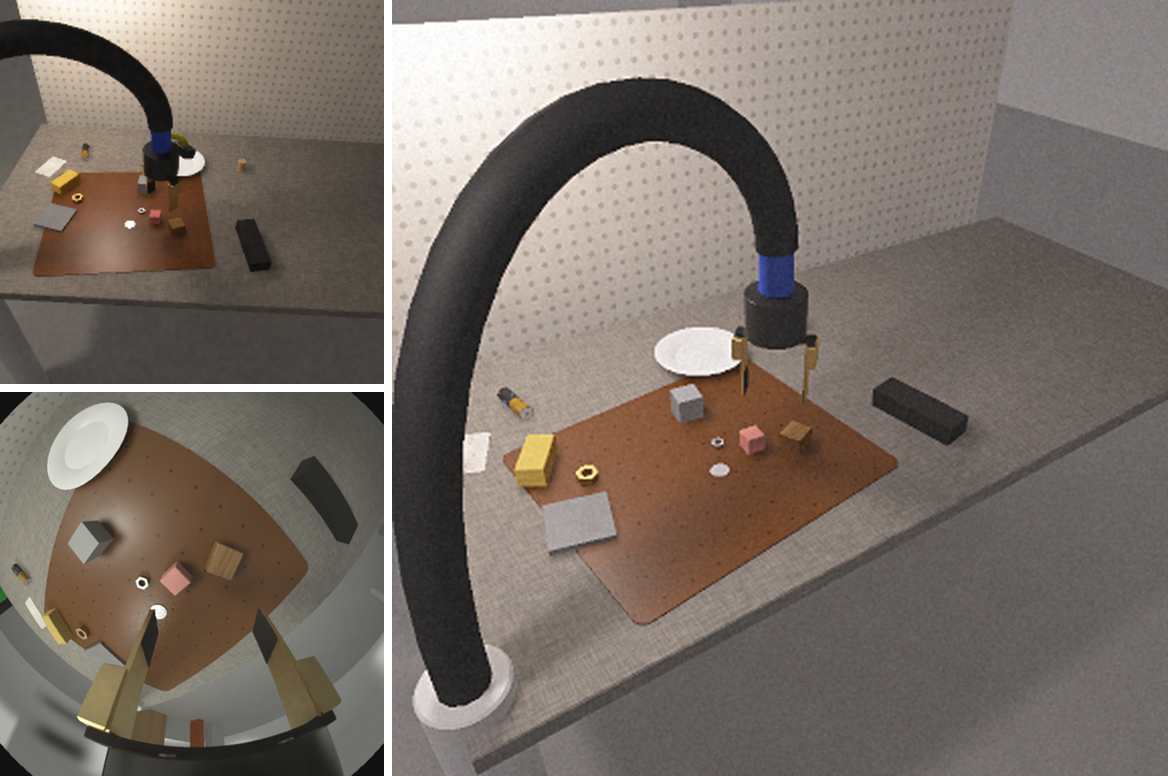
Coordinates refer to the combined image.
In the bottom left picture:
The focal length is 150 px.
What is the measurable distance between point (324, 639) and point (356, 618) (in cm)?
65.7

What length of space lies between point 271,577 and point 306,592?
0.087 meters

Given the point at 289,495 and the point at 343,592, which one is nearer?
the point at 289,495

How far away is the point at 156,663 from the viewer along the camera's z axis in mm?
280

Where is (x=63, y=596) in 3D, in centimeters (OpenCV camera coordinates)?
(-24.2, 2.4, 22.3)

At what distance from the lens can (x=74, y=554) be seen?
0.632ft

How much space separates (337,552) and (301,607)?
0.410 ft

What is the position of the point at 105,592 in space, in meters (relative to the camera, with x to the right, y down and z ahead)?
(-0.135, 0.013, 0.218)

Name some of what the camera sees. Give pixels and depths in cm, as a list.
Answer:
- coin (160, 610): 22.6 cm
- cube (176, 578): 18.0 cm
- nut (140, 584): 20.8 cm
- plate (91, 450): 12.7 cm
- block (223, 561): 17.4 cm

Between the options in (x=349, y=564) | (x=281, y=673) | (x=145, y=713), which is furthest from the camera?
(x=145, y=713)

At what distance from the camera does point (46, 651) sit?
1469mm

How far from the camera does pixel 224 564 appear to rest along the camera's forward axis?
176 mm

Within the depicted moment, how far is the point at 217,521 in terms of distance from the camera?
0.178 meters

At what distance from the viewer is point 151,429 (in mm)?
128

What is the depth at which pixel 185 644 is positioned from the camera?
255mm

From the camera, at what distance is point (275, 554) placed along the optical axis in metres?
0.193

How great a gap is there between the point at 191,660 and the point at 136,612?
0.139m

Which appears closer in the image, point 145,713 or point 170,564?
point 170,564
